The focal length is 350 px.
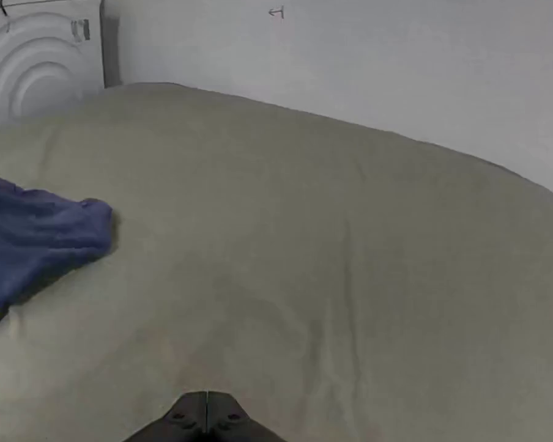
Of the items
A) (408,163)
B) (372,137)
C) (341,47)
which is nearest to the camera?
(408,163)

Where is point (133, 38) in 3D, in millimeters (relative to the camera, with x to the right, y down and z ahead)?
(-498, -691, 1102)

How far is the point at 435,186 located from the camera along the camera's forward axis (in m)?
0.571

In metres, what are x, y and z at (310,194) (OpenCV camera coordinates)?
(0.046, -0.036, 0.463)

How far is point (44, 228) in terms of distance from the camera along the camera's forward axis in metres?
0.298

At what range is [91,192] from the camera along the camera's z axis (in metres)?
0.397

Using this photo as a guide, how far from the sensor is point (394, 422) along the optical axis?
0.203m

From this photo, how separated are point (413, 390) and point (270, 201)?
0.276m

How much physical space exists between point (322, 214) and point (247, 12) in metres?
0.811

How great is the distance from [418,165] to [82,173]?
0.596 m

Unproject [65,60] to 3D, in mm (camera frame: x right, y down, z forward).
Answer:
(-640, -528, 887)

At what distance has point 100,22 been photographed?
0.960 metres

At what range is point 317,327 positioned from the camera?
0.266m

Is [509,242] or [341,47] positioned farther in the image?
[341,47]

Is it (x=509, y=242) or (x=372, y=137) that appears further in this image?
(x=372, y=137)

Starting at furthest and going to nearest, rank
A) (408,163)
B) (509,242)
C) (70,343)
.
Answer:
(408,163)
(509,242)
(70,343)

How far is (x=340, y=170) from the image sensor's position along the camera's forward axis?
55.6 centimetres

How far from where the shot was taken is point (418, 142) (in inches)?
32.24

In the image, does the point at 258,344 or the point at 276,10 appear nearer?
the point at 258,344

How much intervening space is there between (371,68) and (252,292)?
31.92 inches

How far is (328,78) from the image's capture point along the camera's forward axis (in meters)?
0.942

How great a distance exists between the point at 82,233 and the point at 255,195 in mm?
215

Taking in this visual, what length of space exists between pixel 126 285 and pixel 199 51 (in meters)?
0.994
